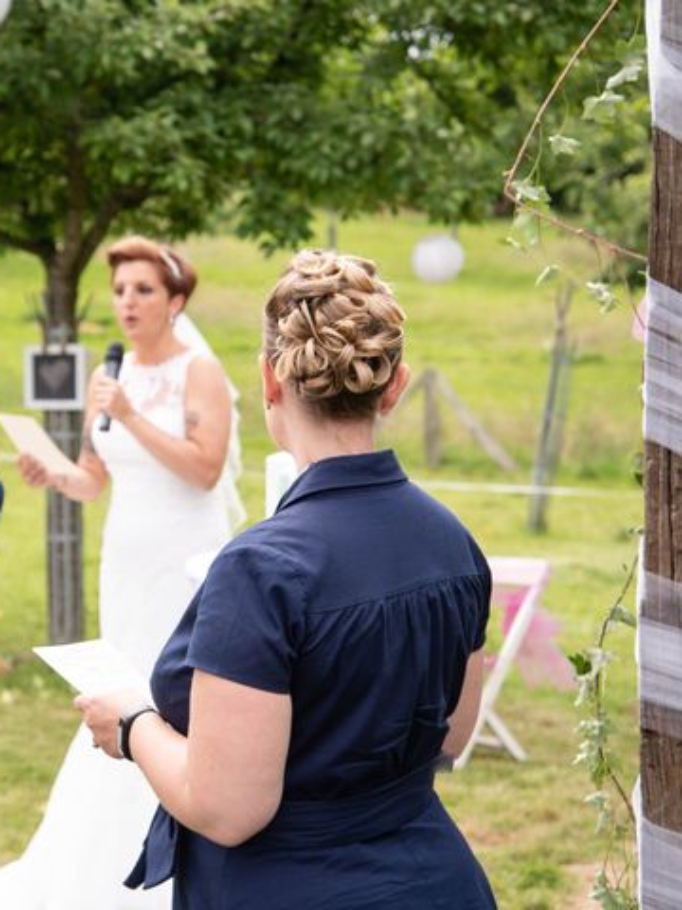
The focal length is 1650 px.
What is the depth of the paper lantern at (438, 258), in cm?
871.9
